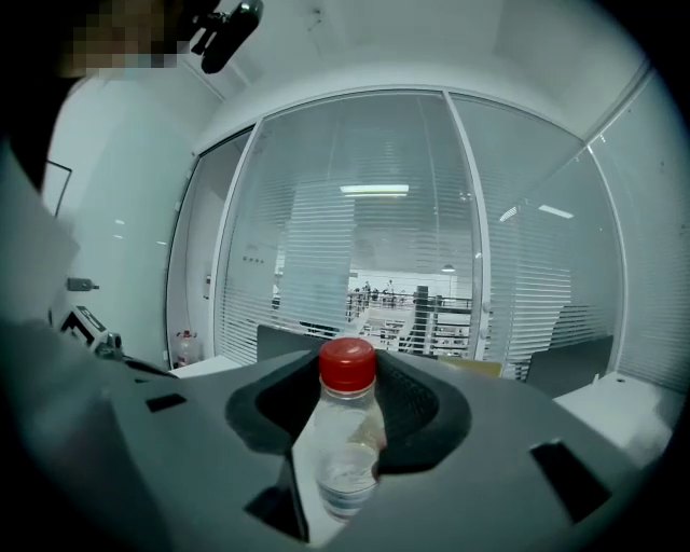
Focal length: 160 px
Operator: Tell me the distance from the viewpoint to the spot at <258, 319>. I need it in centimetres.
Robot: 72.2
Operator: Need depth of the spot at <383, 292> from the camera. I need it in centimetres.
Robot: 59.9
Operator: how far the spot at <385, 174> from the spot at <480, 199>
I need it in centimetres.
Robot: 39.9
